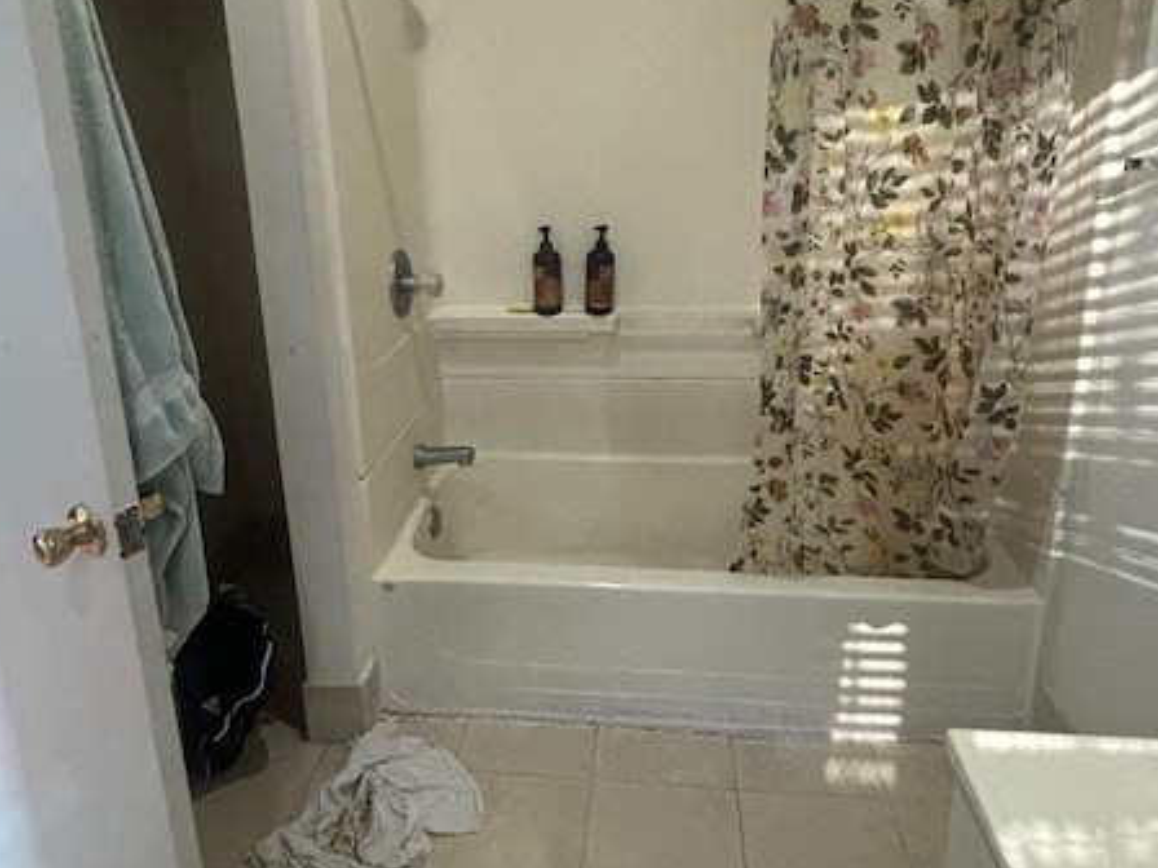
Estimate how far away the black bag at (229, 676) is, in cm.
174.4
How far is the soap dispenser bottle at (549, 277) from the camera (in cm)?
231.2
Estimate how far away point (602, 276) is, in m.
2.305
